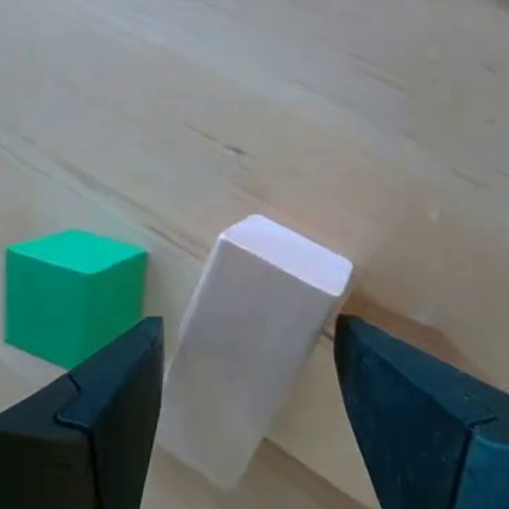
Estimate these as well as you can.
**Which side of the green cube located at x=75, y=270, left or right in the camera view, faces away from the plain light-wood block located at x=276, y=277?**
Left

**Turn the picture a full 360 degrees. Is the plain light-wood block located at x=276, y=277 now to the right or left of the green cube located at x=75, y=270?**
Right

